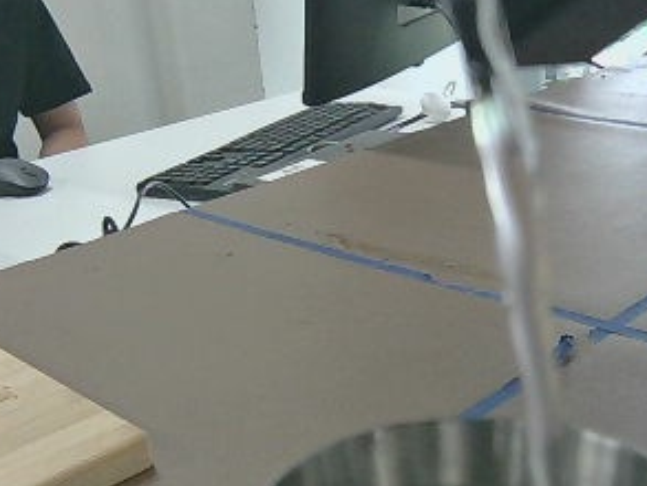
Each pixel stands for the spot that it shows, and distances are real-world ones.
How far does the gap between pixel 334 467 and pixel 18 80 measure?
1.801 metres

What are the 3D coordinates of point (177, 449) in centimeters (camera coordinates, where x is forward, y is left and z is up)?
(47.7, 6.7, -9.6)

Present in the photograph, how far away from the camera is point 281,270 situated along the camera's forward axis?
688 millimetres

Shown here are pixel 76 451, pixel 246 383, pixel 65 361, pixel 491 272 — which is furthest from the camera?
pixel 491 272

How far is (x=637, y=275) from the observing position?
0.618 metres

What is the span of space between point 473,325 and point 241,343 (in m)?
0.131

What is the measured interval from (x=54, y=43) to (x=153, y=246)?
1215 millimetres

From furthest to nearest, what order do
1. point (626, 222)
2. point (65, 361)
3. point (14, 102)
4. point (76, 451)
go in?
point (14, 102)
point (626, 222)
point (65, 361)
point (76, 451)

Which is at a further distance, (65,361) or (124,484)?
(65,361)

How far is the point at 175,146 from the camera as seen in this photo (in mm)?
1497

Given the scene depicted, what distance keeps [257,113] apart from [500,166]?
5.022 ft

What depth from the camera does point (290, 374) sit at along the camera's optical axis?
54.0 cm

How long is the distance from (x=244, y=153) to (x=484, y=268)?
2.402 ft

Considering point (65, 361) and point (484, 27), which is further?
point (65, 361)

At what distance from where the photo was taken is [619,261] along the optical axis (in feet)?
2.102

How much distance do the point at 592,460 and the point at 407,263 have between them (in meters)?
0.558

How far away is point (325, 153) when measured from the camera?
1295 millimetres

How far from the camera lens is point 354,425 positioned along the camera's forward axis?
0.482 metres

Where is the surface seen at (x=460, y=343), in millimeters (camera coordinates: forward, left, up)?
(553, -74, -55)

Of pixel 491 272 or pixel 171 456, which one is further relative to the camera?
pixel 491 272

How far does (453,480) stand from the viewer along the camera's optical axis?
0.127 metres

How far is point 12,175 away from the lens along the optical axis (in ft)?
4.393

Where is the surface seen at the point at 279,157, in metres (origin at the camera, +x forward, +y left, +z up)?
(1.307, 0.055, 0.107)
